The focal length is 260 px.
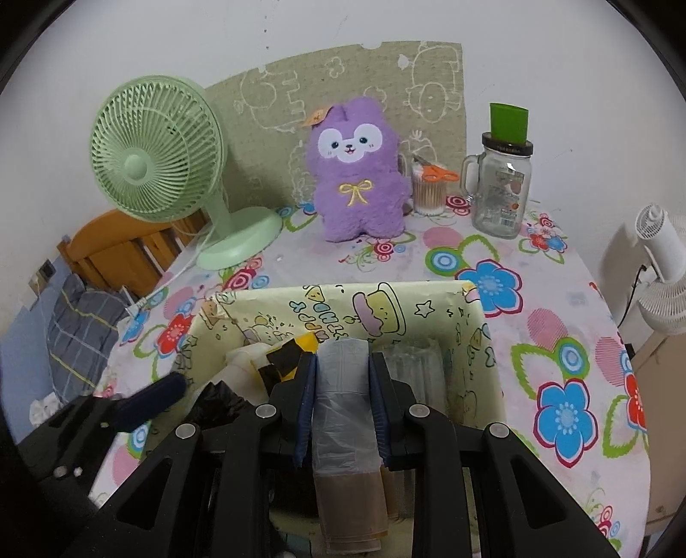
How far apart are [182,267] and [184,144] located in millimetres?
261

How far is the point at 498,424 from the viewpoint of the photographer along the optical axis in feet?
0.218

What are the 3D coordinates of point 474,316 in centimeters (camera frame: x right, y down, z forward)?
(7.7, 1.3, 13.9)

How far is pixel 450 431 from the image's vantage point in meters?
0.067

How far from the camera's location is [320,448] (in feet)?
0.311

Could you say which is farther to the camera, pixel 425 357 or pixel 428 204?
pixel 428 204

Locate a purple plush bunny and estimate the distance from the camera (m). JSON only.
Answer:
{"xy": [360, 176], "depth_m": 0.321}

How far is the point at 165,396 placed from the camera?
122 mm

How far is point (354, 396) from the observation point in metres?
0.105

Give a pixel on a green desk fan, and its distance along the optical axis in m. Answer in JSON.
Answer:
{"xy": [159, 155], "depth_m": 0.217}

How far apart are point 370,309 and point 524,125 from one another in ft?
0.972

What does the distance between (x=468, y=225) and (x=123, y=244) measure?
0.895 m

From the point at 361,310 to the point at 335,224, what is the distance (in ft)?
0.693

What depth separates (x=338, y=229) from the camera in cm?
36.0

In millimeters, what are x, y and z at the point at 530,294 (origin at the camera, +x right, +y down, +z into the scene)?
(218, 1, 249)

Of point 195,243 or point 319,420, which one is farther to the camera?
point 195,243

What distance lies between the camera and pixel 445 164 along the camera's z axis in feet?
1.284

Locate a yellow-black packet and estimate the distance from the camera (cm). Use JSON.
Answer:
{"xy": [292, 352], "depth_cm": 16.8}

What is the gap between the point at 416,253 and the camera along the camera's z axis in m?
0.331

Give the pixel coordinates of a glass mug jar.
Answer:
(502,189)

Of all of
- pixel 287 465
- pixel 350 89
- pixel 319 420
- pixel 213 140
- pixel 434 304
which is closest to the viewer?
pixel 287 465
